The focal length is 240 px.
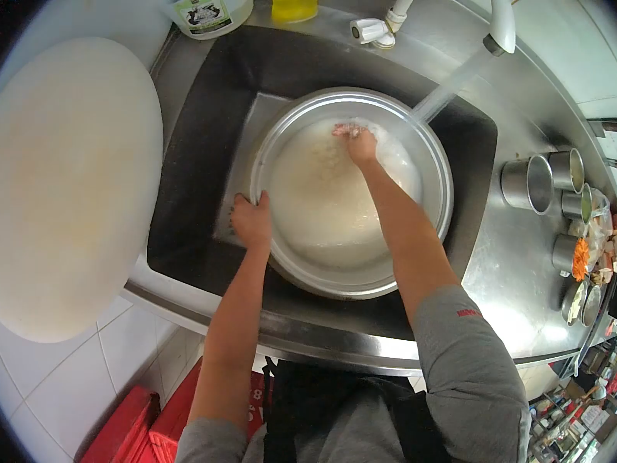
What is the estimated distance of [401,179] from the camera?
22.15 inches

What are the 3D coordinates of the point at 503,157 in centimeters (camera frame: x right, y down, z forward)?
(40.8, -16.2, 35.7)

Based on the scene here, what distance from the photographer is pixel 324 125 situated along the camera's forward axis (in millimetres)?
530

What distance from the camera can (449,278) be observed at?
25.8 centimetres

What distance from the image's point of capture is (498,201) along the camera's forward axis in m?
0.373

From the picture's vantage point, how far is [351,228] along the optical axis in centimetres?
58.6

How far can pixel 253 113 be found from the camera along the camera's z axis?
66.9cm

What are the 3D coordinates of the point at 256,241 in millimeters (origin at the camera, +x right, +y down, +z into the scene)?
(-92, 17, 411)

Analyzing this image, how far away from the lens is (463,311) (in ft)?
0.646

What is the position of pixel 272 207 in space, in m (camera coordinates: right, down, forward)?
(-0.085, -0.057, 0.558)

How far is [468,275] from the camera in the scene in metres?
0.392

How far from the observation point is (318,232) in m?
0.577
